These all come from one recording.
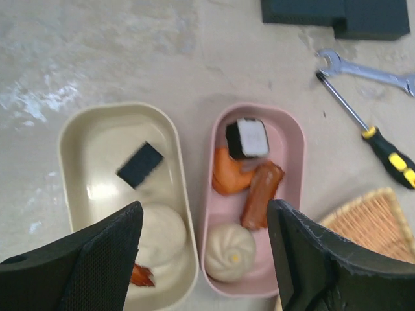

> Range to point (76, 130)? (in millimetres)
259
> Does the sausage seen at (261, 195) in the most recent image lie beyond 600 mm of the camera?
nope
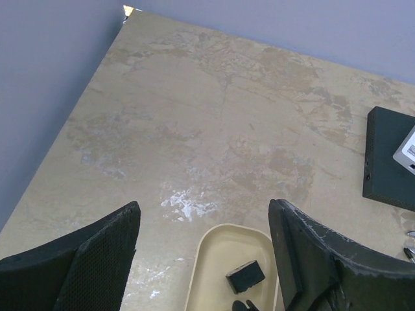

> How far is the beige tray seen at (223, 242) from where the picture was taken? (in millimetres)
377
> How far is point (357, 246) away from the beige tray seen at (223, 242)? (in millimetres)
307
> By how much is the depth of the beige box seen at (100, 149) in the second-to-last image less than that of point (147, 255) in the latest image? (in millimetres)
82
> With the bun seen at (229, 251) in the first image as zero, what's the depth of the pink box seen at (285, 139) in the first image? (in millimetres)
50
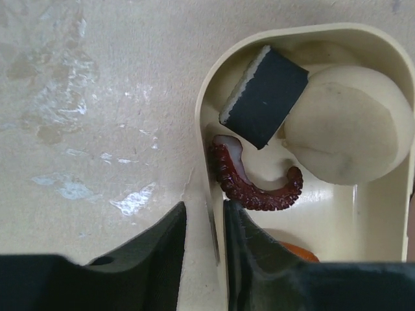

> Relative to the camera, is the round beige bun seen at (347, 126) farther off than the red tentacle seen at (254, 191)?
nope
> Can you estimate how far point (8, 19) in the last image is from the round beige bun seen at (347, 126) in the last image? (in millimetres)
174
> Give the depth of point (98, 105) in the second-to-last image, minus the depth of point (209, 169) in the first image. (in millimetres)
196
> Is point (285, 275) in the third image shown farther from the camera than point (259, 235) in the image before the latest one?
nope
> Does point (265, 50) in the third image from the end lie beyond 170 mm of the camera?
yep
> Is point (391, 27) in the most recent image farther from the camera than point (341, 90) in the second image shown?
nope
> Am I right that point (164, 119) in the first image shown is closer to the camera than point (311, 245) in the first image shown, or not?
nope
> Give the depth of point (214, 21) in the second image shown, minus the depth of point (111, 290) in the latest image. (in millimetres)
483
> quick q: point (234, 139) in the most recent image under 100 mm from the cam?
nope
